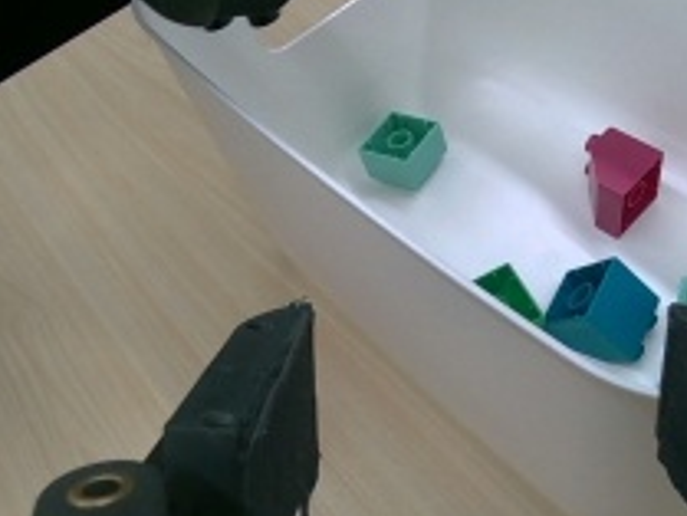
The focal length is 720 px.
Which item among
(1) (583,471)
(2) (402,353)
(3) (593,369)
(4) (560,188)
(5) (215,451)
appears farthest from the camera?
(4) (560,188)

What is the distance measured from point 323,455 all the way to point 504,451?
84 mm

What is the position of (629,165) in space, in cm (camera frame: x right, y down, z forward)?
(12.6, -4.1, 30.7)

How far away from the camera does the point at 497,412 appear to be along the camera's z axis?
0.712ft

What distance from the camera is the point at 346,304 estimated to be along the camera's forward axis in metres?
0.309

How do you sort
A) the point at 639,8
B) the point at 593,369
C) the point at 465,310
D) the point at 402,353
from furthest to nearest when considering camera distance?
the point at 639,8, the point at 402,353, the point at 465,310, the point at 593,369

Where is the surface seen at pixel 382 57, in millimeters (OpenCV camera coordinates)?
(21, -101, 369)

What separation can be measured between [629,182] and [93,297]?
0.900ft

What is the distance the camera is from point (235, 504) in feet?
0.234

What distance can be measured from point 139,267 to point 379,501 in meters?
0.189

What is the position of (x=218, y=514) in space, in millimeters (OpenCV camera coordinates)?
(-12, 26, 72)

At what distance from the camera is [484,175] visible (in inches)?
14.37

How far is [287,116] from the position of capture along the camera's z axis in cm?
35.0

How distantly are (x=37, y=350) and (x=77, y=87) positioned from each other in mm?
207

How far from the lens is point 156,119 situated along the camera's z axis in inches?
18.36

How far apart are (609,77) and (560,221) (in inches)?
2.95

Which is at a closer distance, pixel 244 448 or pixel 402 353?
pixel 244 448

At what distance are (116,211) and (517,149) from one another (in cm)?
22.7

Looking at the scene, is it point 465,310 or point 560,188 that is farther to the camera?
point 560,188

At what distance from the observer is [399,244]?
17.3 centimetres

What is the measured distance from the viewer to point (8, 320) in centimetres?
39.6

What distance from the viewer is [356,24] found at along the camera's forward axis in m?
0.349

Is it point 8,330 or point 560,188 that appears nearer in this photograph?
point 560,188
